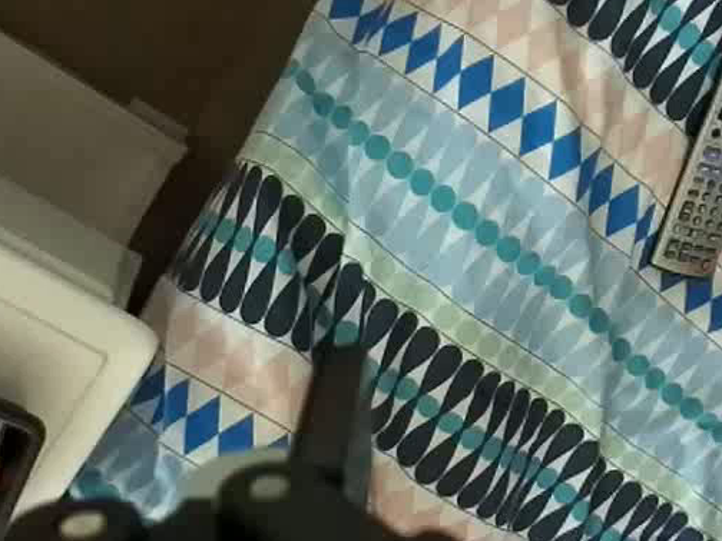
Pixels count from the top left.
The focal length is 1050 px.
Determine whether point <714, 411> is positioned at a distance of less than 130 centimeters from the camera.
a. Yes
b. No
a. Yes

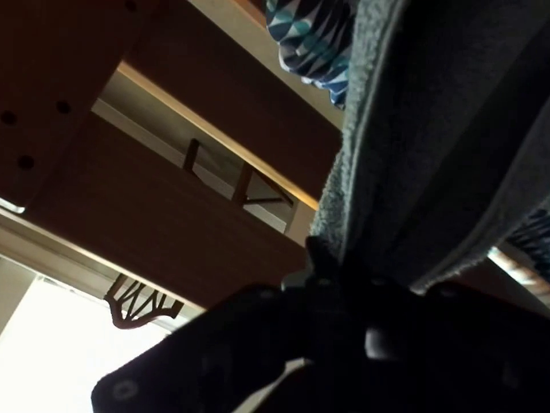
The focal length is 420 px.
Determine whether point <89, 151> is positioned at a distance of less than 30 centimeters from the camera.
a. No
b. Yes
a. No

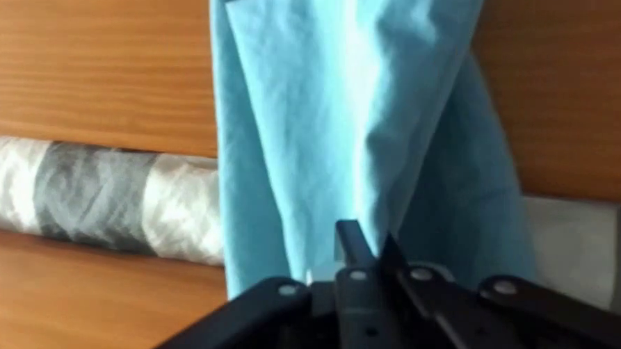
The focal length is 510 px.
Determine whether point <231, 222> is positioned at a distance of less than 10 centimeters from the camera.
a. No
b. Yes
a. No

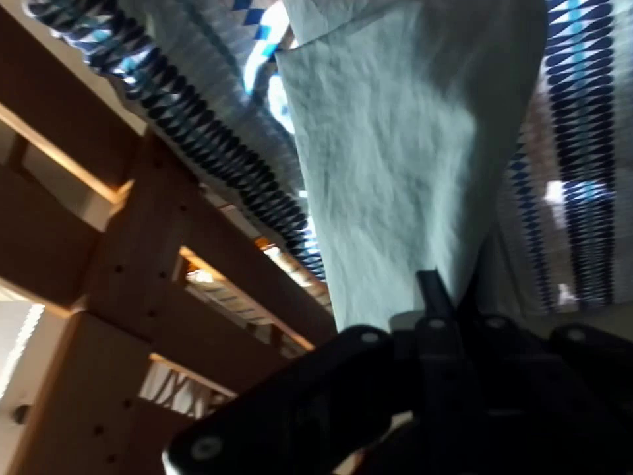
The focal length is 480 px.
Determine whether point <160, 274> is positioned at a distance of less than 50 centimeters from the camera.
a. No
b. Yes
a. No

